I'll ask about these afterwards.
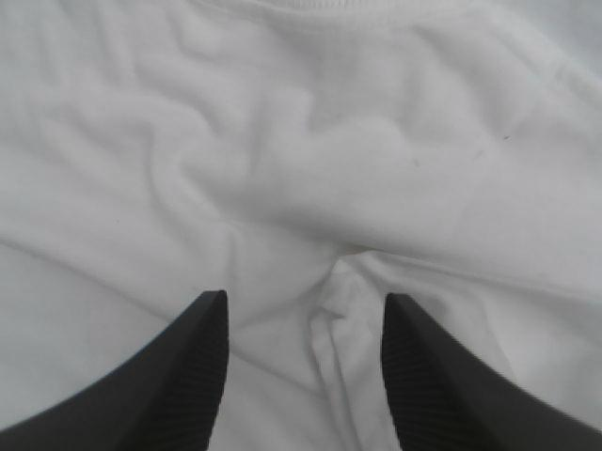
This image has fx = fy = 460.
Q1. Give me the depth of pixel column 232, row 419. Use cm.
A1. 20.8 centimeters

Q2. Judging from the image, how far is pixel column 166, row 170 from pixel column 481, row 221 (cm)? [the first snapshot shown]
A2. 12.1 centimeters

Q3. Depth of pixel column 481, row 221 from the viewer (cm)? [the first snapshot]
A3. 15.4 centimeters

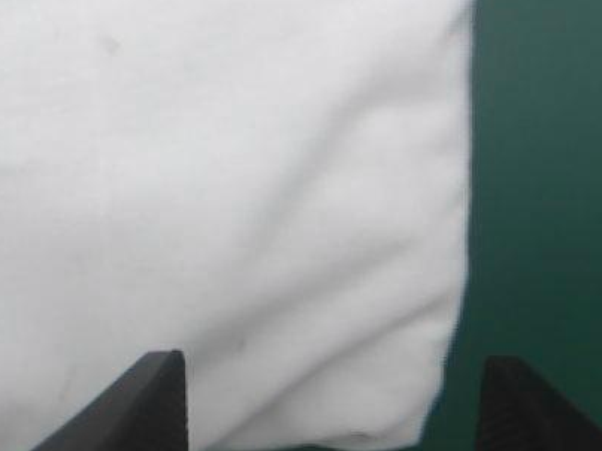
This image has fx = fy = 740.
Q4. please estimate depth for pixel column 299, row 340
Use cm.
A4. 20.7 centimeters

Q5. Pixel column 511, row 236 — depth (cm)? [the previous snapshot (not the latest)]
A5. 15.3 centimeters

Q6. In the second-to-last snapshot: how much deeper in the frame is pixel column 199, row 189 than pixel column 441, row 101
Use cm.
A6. 3.6 centimeters

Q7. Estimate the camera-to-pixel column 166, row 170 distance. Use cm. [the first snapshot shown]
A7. 18.9 centimeters

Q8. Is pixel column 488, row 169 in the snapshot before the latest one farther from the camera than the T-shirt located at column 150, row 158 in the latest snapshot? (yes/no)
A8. No

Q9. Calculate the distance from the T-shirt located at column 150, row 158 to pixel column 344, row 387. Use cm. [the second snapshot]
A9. 8.5 centimeters

